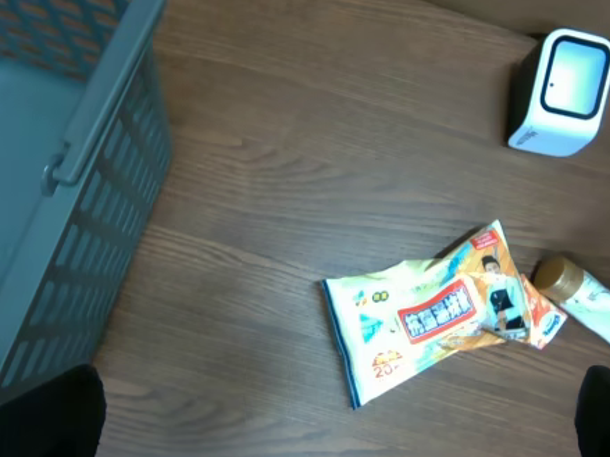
Is the packet located at <418, 311> less than 0.2 metres from the gripper's fingertips? True or false?
False
